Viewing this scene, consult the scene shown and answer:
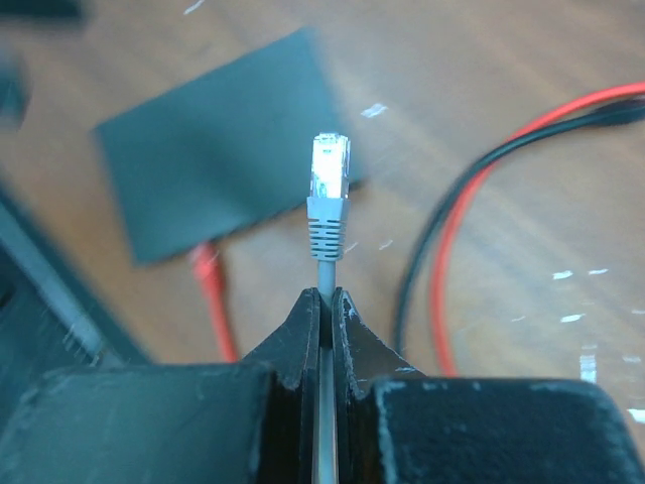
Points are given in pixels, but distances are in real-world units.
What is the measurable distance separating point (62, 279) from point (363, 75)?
26.2 cm

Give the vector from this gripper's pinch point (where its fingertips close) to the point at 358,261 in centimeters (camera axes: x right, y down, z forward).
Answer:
(1.9, -0.9, 10.4)

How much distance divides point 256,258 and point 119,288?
4.20 inches

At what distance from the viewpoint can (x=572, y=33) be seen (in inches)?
9.14

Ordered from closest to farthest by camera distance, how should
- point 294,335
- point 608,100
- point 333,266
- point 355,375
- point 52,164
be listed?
1. point 355,375
2. point 294,335
3. point 333,266
4. point 608,100
5. point 52,164

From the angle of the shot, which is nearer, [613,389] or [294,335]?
[294,335]

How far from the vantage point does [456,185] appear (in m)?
0.243

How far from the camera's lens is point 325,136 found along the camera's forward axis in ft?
0.437

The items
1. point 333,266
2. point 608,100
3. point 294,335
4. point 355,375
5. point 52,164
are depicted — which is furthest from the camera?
point 52,164

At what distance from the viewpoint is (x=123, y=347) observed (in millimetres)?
287

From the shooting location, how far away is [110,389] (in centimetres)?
3.3

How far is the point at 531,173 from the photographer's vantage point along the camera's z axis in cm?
23.6

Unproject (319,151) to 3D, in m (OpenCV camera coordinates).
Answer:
(-0.004, -0.033, 0.134)

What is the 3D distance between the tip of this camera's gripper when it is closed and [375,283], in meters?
0.107

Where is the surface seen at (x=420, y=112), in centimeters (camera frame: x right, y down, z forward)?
(5.6, -8.5, 24.7)

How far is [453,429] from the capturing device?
3.1 centimetres

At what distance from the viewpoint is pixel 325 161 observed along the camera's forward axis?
0.134 m

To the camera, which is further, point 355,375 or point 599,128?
point 599,128

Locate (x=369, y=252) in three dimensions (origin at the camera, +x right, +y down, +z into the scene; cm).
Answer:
(2.5, 0.3, 25.2)

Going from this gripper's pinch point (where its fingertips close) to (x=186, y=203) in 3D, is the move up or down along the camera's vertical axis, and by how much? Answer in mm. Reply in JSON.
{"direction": "up", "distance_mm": 46}

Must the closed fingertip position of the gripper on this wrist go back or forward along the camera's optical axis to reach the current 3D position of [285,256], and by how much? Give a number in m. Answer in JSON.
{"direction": "forward", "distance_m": 0.113}

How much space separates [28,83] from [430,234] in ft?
1.047

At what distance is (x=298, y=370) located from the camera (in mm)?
76

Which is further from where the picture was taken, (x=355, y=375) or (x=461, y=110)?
(x=461, y=110)

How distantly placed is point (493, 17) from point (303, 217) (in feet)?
0.556

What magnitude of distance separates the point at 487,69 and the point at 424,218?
0.323 feet

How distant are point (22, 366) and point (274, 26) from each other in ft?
1.012
